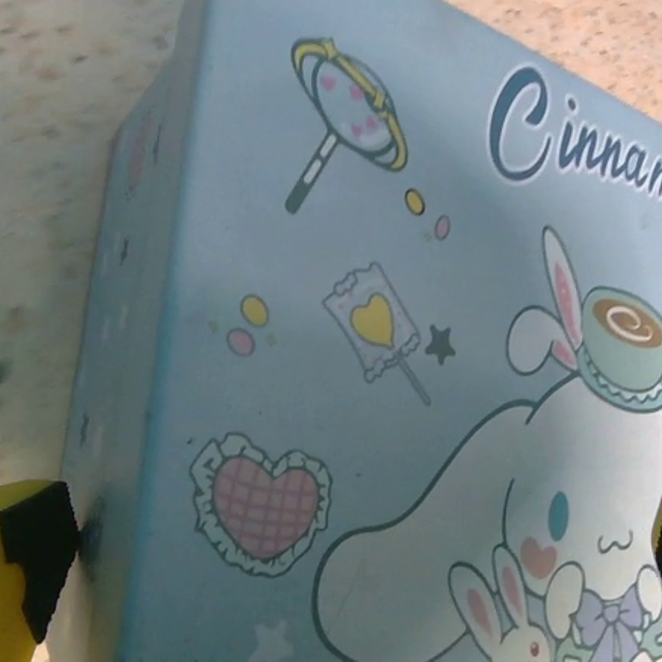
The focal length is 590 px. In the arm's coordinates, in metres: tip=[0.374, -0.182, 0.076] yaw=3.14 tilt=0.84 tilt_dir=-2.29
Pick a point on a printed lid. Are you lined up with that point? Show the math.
Printed lid: at (443, 315)
Spot straight below the gripper: (359, 514)
Gap right in the image ≈ 0.012 m
Gap up in the image ≈ 0.032 m
Image right, in the arm's axes = (cos(yaw), sin(yaw)) = (cos(3.14), sin(3.14)) = (-1.000, 0.002)
Image up, in the arm's axes = (-sin(yaw), cos(yaw)) = (-0.002, -1.000)
Move = gap right × image right + gap up × image up = 0.012 × (-1.000, 0.002) + 0.032 × (-0.002, -1.000) = (-0.012, -0.032) m
Goal = tip + move = (0.374, -0.182) + (-0.012, -0.032) = (0.362, -0.214) m
Length of the move = √((-0.012)² + (-0.032)²) = 0.034 m
Lined up (within 0.02 m)? 0.034 ≥ 0.02, so no
